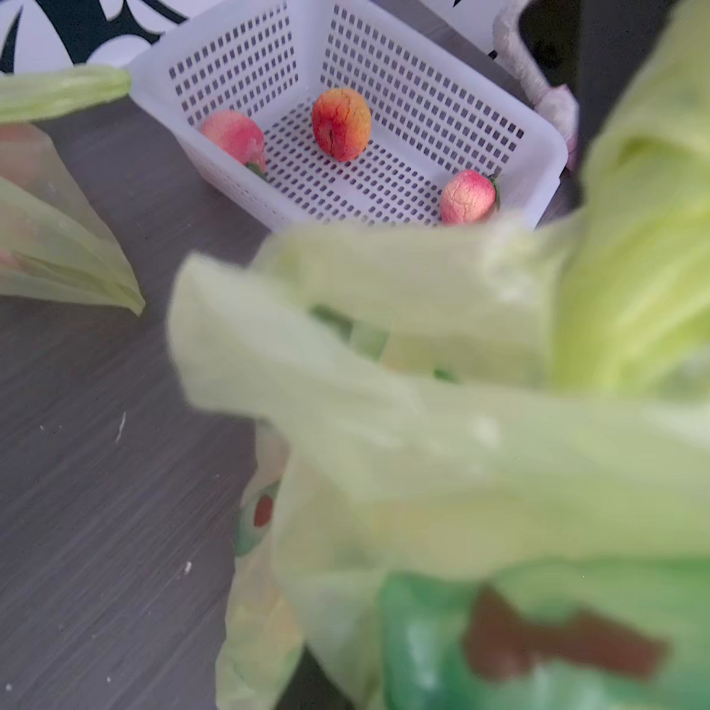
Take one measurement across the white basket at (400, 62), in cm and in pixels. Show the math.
True size ≈ 36.1 cm
Opposite edges: (148, 114), (536, 114)
Size in the image = 536 − 148 = 388 px
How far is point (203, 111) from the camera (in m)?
0.40
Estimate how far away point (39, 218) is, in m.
0.28
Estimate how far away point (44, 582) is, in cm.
27.4
